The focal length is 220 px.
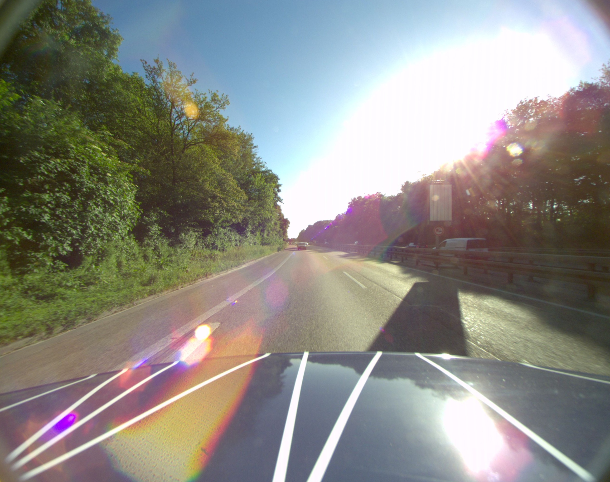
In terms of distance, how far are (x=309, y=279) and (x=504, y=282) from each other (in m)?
7.82

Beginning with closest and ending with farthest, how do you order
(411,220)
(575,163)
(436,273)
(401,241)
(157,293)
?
(157,293), (436,273), (575,163), (411,220), (401,241)

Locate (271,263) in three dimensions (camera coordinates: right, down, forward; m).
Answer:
(-2.79, 1.86, 18.01)

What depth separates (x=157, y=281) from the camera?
769 centimetres

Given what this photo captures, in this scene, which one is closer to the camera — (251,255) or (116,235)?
(116,235)

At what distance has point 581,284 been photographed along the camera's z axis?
4.99 metres

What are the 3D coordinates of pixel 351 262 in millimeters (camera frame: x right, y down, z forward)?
(3528, 1634, 16208)

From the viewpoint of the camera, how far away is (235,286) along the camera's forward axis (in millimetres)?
8745

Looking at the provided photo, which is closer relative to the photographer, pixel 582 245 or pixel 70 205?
pixel 70 205

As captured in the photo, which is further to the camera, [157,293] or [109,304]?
[157,293]

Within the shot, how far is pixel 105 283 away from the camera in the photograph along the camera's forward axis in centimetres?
785

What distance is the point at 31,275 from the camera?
6491 mm

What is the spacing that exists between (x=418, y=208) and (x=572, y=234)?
65.5 feet

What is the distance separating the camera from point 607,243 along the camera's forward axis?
52.1 feet

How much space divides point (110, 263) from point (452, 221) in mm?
16599

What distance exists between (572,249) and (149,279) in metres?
30.6

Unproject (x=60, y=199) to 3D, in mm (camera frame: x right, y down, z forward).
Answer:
(-7617, -1298, 6830)

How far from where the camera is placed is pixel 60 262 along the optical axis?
7708mm

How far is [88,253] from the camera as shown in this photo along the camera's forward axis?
8078 mm

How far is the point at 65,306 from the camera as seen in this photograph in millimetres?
5624

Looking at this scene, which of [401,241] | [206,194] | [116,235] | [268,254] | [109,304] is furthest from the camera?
[401,241]

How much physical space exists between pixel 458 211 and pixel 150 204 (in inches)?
1327

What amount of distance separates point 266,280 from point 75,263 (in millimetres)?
6934
